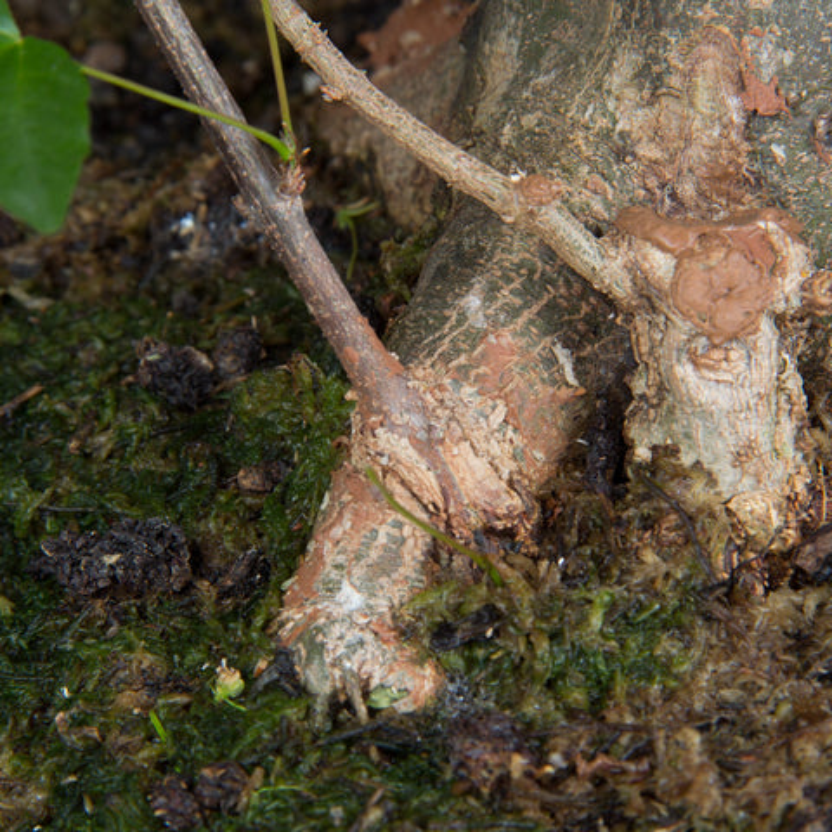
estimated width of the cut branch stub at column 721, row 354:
0.013 m
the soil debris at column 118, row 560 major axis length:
0.014 m
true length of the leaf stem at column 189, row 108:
0.018 m
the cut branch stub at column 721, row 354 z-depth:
0.099 m
